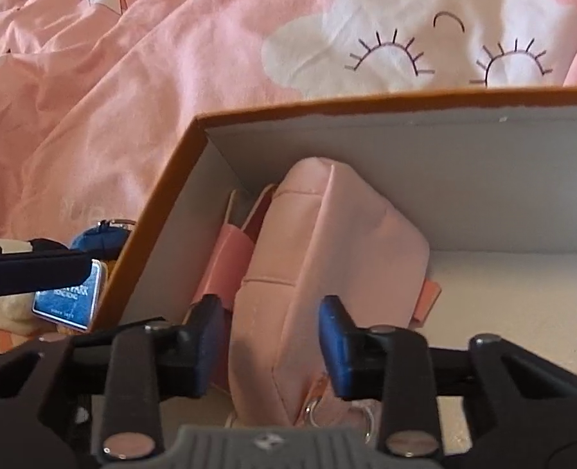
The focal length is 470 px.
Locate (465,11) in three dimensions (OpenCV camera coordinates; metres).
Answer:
(0.128, -0.156, 0.302)

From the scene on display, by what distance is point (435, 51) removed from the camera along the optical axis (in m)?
0.300

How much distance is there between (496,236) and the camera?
0.231m

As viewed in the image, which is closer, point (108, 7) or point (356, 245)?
point (356, 245)

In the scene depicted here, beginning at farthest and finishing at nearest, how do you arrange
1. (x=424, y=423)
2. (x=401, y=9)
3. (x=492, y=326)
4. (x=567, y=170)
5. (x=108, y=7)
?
(x=108, y=7) → (x=401, y=9) → (x=492, y=326) → (x=567, y=170) → (x=424, y=423)

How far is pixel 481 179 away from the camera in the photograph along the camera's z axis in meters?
0.198

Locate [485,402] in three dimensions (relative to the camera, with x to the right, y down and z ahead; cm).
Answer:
(3.2, 2.8, 7.2)

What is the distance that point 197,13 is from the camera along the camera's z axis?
0.371 m

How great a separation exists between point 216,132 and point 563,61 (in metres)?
0.228

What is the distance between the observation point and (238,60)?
335 mm

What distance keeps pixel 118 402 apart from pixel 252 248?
6.12 inches

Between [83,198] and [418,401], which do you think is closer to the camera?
[418,401]

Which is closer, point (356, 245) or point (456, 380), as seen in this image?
point (456, 380)

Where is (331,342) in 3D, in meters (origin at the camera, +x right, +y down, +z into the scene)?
(0.010, 0.026, 0.113)

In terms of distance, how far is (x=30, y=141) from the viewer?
0.379 metres

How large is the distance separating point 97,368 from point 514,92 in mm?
160

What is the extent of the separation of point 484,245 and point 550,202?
0.167 feet

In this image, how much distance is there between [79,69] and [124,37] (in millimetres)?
52

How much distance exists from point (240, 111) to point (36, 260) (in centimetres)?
11.2

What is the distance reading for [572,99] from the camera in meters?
0.150

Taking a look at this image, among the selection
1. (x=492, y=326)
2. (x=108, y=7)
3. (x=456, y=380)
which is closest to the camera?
(x=456, y=380)

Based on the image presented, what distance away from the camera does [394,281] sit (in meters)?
0.223

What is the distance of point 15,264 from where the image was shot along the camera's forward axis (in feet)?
0.593
